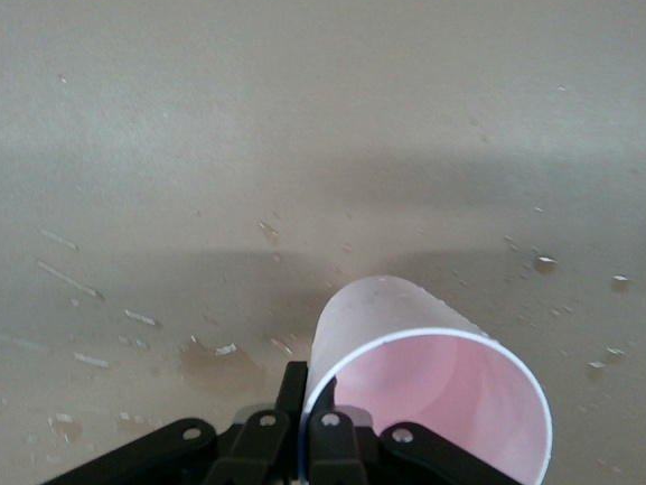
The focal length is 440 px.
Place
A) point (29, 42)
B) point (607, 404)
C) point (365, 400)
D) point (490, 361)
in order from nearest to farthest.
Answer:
point (490, 361) → point (365, 400) → point (29, 42) → point (607, 404)

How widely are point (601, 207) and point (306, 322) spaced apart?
7.95 inches

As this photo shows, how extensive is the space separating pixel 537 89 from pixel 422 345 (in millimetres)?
170

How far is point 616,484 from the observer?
31.1 cm

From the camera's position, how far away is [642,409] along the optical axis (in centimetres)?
30.0

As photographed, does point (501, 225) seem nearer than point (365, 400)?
No

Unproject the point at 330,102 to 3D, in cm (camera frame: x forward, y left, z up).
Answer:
(25.0, -0.5, 8.1)

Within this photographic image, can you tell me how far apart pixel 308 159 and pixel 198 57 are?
8.3cm

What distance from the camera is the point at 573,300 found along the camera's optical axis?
0.281 meters

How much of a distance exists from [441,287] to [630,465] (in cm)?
20.3

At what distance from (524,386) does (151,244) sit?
0.706 ft

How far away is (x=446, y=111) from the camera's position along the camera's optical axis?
0.832 feet

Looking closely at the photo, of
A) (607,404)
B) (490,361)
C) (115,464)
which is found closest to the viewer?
(115,464)

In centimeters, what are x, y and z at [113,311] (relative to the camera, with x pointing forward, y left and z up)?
(27.1, 12.9, -4.3)

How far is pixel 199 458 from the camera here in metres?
0.107

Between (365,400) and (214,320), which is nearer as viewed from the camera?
(365,400)

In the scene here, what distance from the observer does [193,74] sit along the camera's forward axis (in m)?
0.245

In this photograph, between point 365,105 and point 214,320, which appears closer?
point 365,105

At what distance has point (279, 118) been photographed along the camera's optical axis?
0.824 feet

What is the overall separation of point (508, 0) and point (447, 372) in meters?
0.209

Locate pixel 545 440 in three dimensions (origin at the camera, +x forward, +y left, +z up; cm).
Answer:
(12.5, -6.6, -5.8)

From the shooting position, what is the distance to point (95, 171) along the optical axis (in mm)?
254

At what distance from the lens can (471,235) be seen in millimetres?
270
